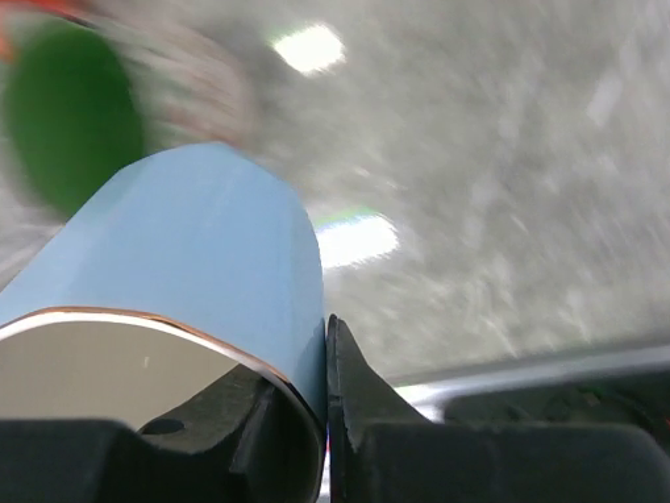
### Work out how far the light blue cup near (180, 250) is from the camera's viewpoint. In metres, please.
0.112 m

### Can you tell how far the surface at (567, 308) is from the camera in metres?
0.330 m

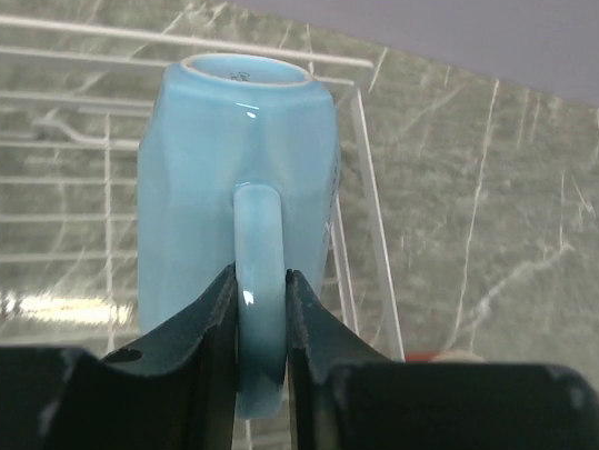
### Work out how far the light blue cup near (231, 169) is from the camera's viewpoint. In metres, please.
0.140 m

### Can you tell how far the surface at (576, 296) is from the camera in metres?
0.480 m

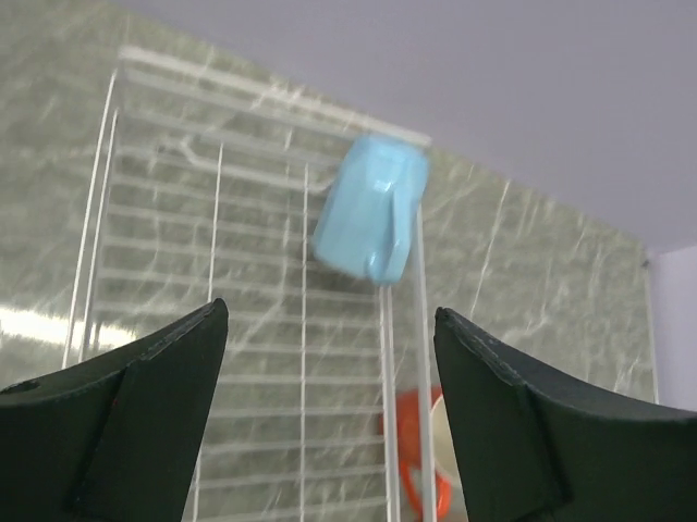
### Work out how far the surface at (571, 33) is from the camera's viewpoint. In metres, please.
0.392 m

### Can you tell how far the blue mug near (374, 207) is from the camera in metres?
0.343 m

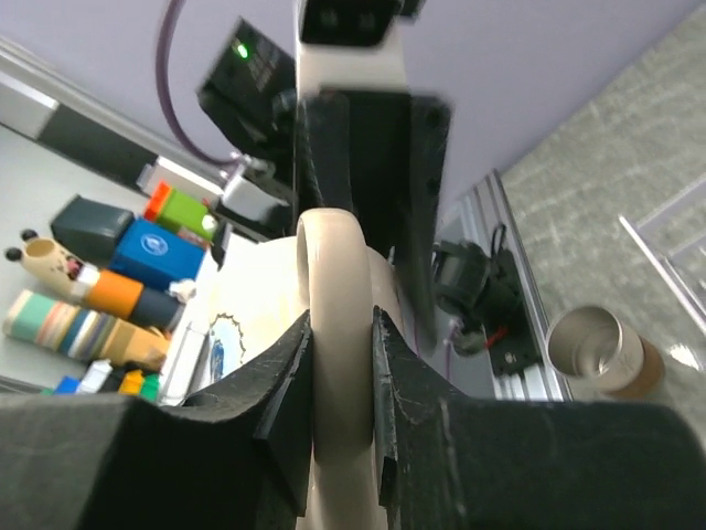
### Work out how far the steel cup near (596, 351) is from the camera's viewpoint. In metres, please.
0.455 m

### Can you tell how far the surface at (574, 147) is from the camera in metres?
0.658 m

